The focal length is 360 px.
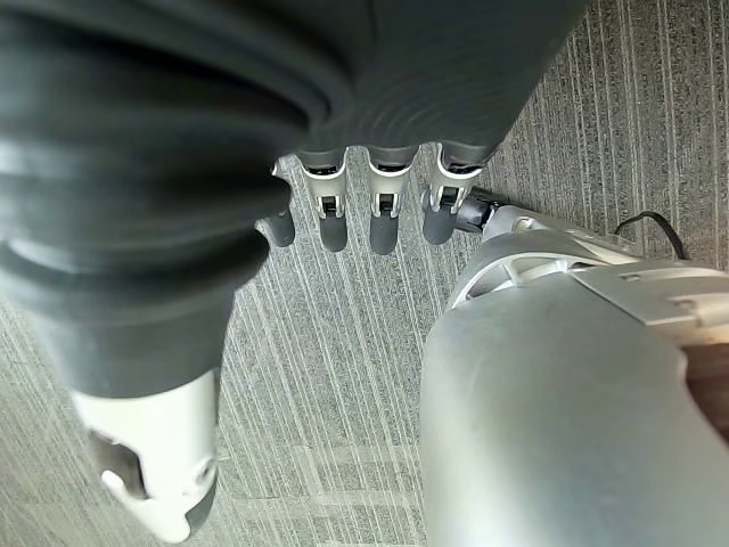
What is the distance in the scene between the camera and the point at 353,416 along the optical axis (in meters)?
0.741

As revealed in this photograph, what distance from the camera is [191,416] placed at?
7.4 centimetres

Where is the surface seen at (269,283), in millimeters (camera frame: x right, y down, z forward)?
(-148, -14, 687)

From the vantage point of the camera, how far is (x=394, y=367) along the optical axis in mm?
685

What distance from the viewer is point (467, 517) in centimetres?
11.2

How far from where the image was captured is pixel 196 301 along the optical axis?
6.1 centimetres

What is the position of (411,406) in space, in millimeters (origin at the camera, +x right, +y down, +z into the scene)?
(127, 226, 703)

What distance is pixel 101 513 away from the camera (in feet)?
3.381

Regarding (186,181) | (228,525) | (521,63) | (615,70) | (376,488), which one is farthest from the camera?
(228,525)

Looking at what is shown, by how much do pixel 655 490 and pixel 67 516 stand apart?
148.9 cm

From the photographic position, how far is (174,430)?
0.238 ft

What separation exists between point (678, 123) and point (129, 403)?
0.682 m

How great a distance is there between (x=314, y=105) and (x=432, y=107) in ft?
0.090

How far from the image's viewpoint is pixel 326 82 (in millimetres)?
62

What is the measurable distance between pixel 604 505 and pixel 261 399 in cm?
75.0

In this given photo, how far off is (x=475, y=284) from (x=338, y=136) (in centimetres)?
15.2

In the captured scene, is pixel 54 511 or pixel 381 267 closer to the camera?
pixel 381 267

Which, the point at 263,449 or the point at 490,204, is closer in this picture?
the point at 490,204

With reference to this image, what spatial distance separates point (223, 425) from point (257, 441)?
0.087m

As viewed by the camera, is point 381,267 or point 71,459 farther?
point 71,459

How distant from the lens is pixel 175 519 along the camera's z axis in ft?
0.284

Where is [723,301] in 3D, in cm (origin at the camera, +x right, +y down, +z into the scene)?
(16.1, 0.5, 15.2)

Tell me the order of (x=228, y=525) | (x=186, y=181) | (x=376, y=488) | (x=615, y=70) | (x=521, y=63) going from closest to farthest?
1. (x=186, y=181)
2. (x=521, y=63)
3. (x=615, y=70)
4. (x=376, y=488)
5. (x=228, y=525)
